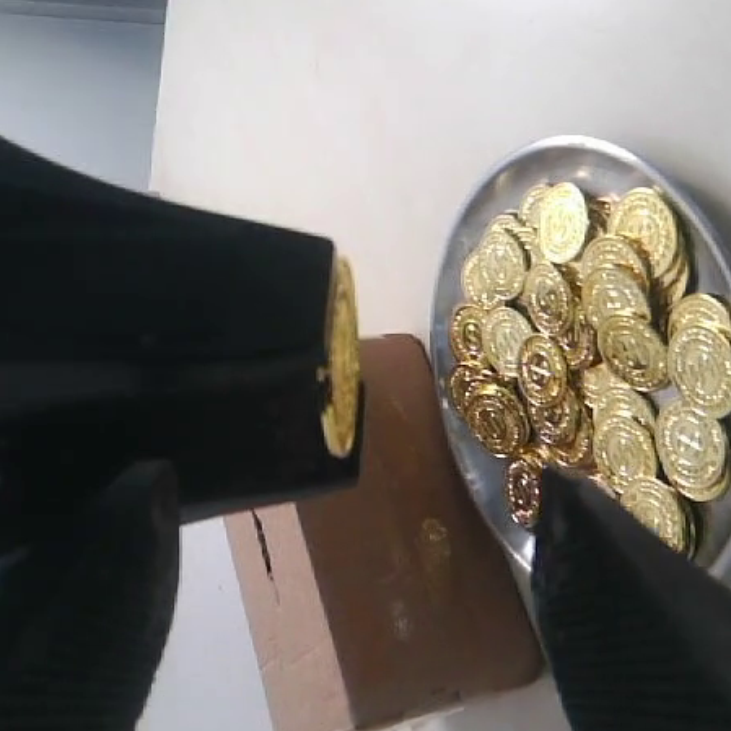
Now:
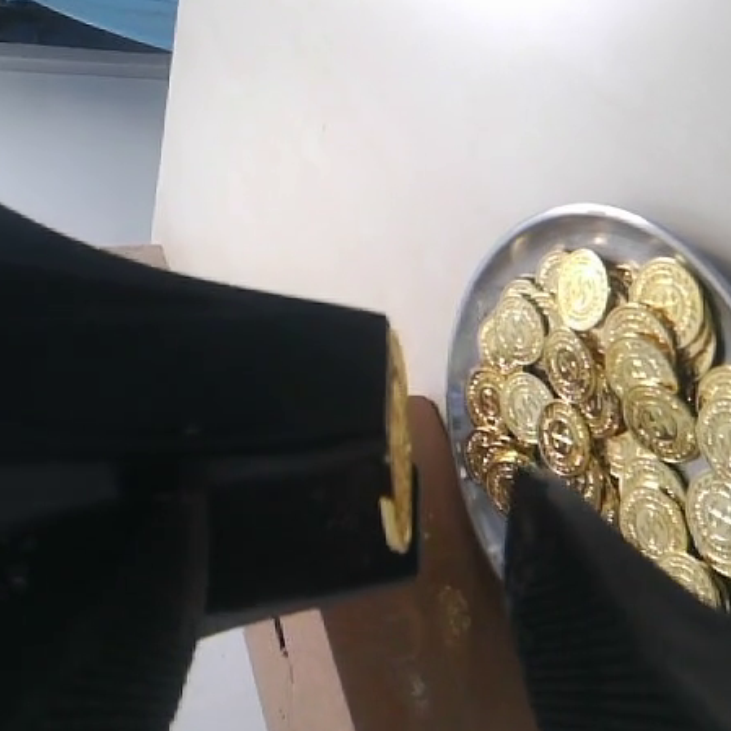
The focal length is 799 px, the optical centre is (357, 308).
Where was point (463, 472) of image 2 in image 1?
[445, 405]
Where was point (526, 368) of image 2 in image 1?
[508, 303]
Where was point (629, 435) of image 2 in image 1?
[604, 366]
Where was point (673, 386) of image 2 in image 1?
[646, 316]
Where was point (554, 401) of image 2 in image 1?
[533, 334]
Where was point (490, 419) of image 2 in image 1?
[473, 354]
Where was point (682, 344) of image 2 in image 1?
[656, 274]
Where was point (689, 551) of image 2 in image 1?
[658, 476]
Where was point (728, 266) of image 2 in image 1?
[705, 197]
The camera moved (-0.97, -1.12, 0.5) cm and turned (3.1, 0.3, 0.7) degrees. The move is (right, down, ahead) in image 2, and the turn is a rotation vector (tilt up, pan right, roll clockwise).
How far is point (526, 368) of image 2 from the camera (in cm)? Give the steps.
Same point in image 1: (508, 303)
Lens distortion: small
Without the rotation = (508, 303) rotated by (-3.1, -0.3, -0.7) degrees = (504, 344)
Parallax in y = 344 − 368 = -24 px
Pixels from centre = 344 − 308 = 36 px
Depth = (focal length × move down − pixels from centre × move ahead) / parallax = (799 × (-1.12) − 36 × 0.5) / (-24) = (-894.88 − 18) / (-24) = -912.88 / (-24) = 38.0 cm
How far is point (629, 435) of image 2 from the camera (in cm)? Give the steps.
Same point in image 1: (604, 366)
Lens distortion: small
Without the rotation = (604, 366) rotated by (-3.1, -0.3, -0.7) degrees = (602, 407)
Parallax in y = 407 − 435 = -28 px
Pixels from centre = 407 − 308 = 99 px
Depth = (focal length × move down − pixels from centre × move ahead) / parallax = (799 × (-1.12) − 99 × 0.5) / (-28) = (-894.88 − 49.5) / (-28) = -944.38 / (-28) = 33.7 cm
